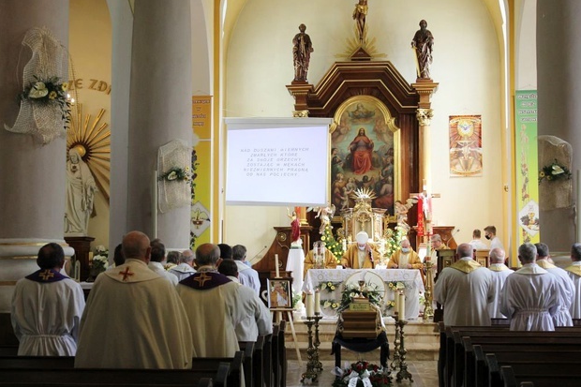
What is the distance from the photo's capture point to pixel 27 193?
6981 mm

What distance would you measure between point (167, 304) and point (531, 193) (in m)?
12.1

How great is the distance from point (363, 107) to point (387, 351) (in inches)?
385

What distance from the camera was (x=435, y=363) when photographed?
11917 mm

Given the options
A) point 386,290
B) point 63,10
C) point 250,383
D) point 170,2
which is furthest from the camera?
point 386,290

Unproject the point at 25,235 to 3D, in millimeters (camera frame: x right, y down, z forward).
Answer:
(-2203, 351, 6910)

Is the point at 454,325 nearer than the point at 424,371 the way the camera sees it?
Yes

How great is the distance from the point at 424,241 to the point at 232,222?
4.43 meters

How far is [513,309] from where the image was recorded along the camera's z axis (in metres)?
7.71

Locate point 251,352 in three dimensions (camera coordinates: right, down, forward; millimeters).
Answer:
(-256, 1050, 5465)

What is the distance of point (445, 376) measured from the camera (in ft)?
25.6

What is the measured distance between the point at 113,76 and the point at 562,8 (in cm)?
583

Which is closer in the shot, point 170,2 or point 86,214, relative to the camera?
point 170,2

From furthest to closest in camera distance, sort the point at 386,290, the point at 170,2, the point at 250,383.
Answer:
the point at 386,290 > the point at 170,2 > the point at 250,383

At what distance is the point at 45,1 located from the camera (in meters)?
7.18

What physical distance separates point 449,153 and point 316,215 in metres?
3.43

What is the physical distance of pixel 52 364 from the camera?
201 inches

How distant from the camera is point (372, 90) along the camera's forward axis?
18779 mm

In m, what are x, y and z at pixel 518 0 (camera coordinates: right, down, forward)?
(4.51, -3.82, 16.48)

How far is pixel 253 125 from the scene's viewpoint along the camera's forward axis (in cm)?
1492

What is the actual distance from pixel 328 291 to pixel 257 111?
6.43 m

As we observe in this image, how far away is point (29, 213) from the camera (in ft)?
22.8

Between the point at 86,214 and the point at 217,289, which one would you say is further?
the point at 86,214
